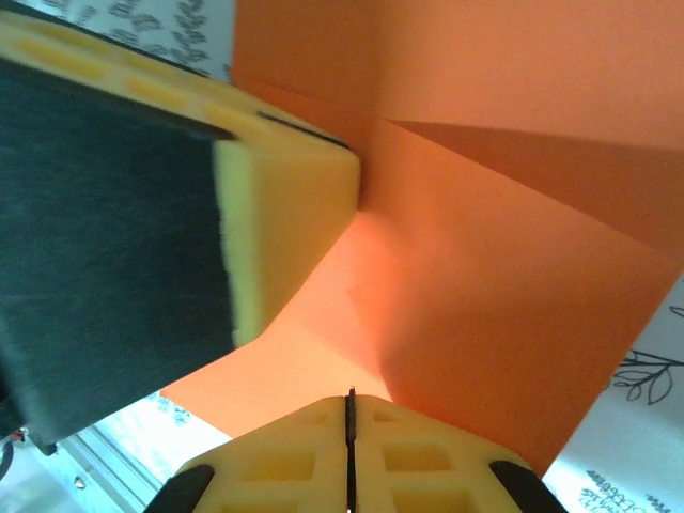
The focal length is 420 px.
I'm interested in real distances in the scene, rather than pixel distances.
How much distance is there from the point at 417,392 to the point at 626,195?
0.06 m

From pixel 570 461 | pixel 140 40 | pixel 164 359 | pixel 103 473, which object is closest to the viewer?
pixel 164 359

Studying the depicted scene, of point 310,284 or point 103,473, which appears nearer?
point 310,284

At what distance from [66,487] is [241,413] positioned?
0.906 feet

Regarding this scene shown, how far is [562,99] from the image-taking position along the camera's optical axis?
0.07 m

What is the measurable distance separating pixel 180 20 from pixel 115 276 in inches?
3.10

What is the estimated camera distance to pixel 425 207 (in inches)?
3.25

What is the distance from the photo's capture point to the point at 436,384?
0.09 meters

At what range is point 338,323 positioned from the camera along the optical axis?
4.09 inches

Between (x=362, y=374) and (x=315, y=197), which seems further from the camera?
(x=362, y=374)

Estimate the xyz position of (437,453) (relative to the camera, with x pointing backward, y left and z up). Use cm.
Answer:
(-7.0, -1.6, -3.3)

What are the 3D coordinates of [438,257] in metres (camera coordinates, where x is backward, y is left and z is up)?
(-0.084, -0.019, 0.000)

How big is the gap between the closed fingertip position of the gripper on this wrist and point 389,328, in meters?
0.02

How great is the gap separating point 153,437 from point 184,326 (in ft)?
0.57

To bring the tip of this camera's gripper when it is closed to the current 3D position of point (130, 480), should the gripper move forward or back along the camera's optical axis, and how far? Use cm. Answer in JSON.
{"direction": "forward", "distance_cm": 14.6}

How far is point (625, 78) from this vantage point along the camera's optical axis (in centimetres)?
6.1

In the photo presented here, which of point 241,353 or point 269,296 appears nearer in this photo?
point 269,296

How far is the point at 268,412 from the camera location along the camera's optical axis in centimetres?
12.4

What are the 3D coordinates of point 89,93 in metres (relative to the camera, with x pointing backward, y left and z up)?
(-0.044, 0.028, 0.017)

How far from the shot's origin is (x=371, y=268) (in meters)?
0.09

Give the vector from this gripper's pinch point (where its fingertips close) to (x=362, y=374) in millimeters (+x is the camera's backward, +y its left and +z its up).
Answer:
(-11, -3, 6)

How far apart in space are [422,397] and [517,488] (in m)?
0.04

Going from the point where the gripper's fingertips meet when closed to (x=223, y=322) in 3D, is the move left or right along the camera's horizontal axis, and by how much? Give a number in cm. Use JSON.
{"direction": "left", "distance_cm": 2.0}

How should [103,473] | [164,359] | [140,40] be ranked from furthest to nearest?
[103,473]
[140,40]
[164,359]

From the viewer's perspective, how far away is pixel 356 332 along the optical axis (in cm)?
10.2

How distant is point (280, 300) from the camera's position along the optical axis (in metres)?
0.07

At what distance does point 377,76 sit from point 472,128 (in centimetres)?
2.1
